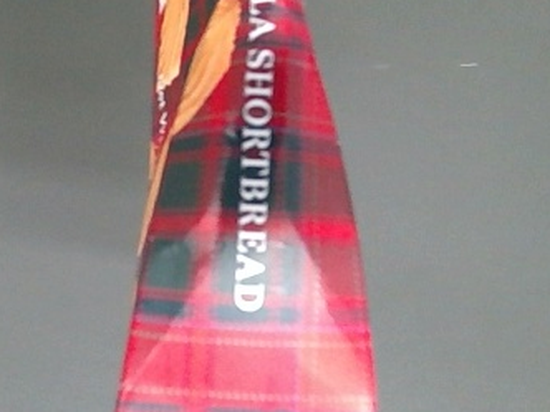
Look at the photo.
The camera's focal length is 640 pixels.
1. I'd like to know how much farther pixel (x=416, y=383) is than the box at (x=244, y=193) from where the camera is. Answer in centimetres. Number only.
46.1
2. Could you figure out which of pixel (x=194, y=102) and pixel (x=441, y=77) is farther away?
pixel (x=441, y=77)
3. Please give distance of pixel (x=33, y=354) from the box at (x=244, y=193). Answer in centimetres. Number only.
47.8
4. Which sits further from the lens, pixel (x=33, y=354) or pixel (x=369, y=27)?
pixel (x=369, y=27)
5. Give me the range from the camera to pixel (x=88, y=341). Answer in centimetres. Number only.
52.0
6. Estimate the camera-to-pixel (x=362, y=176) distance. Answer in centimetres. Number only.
58.6
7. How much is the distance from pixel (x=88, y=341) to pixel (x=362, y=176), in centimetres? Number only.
27.5
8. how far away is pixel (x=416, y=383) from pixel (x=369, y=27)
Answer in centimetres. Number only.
32.2
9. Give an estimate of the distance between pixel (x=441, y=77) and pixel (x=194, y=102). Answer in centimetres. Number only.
55.8
